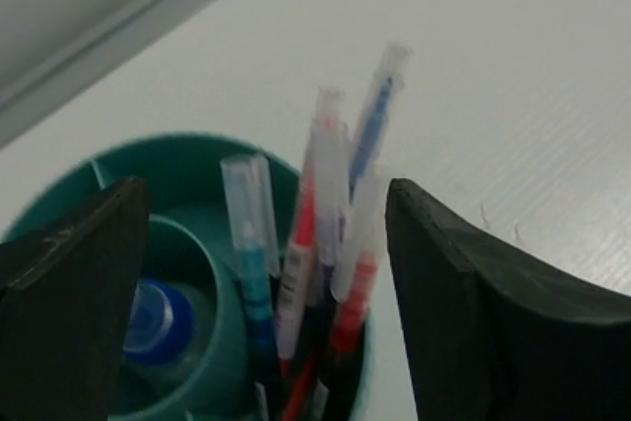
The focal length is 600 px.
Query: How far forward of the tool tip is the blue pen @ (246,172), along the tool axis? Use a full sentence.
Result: The along-axis distance from the fingertips to the blue pen @ (246,172) works out to 0.027 meters.
